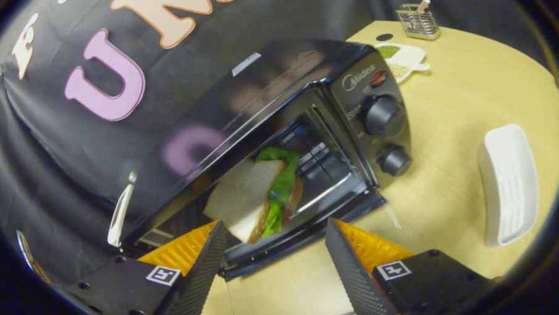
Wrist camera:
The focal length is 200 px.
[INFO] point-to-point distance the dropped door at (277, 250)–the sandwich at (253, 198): 0.096 m
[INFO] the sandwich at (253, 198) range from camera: 0.202 m
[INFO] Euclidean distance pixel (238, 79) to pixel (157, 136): 0.524 m
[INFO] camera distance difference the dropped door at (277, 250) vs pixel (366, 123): 0.100 m
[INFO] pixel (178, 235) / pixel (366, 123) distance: 0.259 m
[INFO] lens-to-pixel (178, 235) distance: 0.223 m
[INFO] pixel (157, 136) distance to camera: 0.593 m
